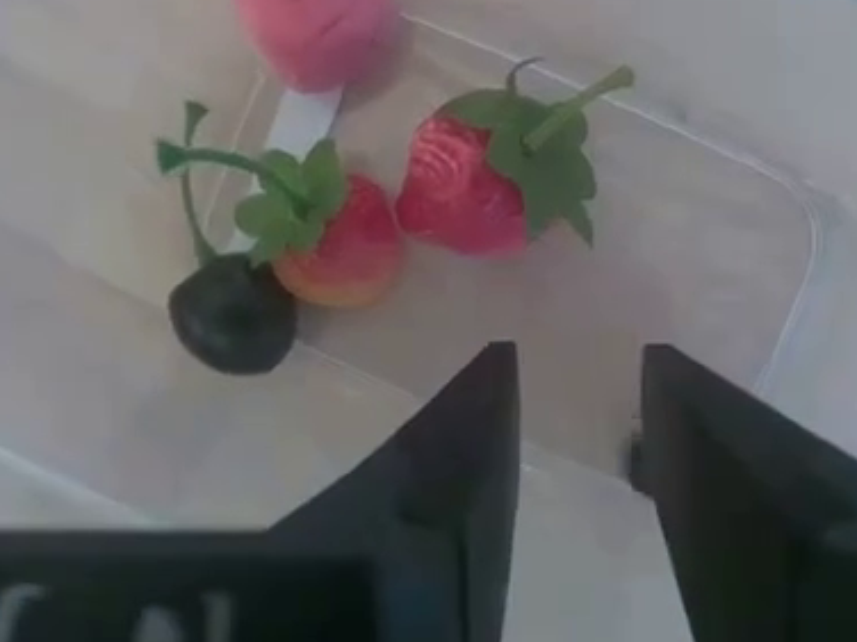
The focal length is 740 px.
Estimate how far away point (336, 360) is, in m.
0.17
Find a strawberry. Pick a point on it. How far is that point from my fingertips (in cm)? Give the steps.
Where the fingertips would meet: at (592, 391), depth ≈ 10.9 cm
Strawberry: at (500, 169), depth ≈ 13.0 cm
Forward = object depth − fingertip depth = 13.0 − 10.9 = 2.1 cm
Right of the fingertips ≈ -1.4 cm
Down from the fingertips ≈ -3.5 cm
Straight-line distance = √(forward² + right² + down²) = √(2.1² + (-1.4)² + (-3.5)²) = 4.3 cm
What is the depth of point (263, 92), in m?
0.16
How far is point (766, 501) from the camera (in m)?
0.06
